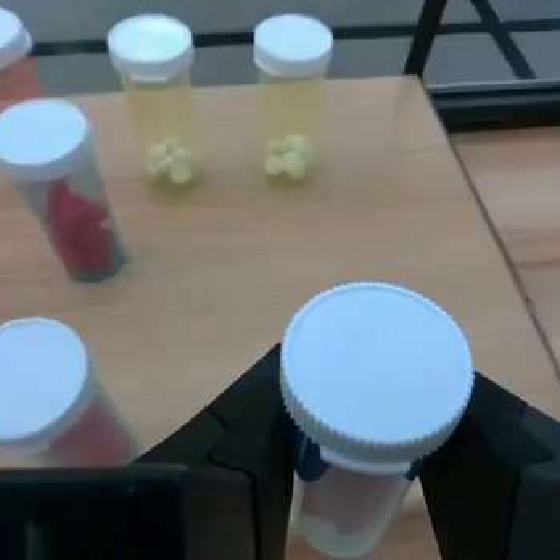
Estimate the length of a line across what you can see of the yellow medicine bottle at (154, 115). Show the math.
True span ≈ 6.5 cm
Edges: (148, 14), (159, 185)
Apparent span = √((159 - 148)² + (185 - 14)²) = 171 px
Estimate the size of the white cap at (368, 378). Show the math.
True span ≈ 2.7 cm
Edges: (282, 378), (472, 378)
Apparent span = 472 - 282 = 190 px
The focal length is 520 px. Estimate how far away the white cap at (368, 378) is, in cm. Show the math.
Depth = focal length × true span / apparent span = 520 × 2.7 / 190 = 7.4 cm
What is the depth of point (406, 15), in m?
1.969
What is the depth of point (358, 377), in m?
0.074
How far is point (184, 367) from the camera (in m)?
0.174
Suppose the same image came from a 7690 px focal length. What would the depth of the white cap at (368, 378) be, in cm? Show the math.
Depth = focal length × true span / apparent span = 7690 × 2.7 / 190 = 109.3 cm
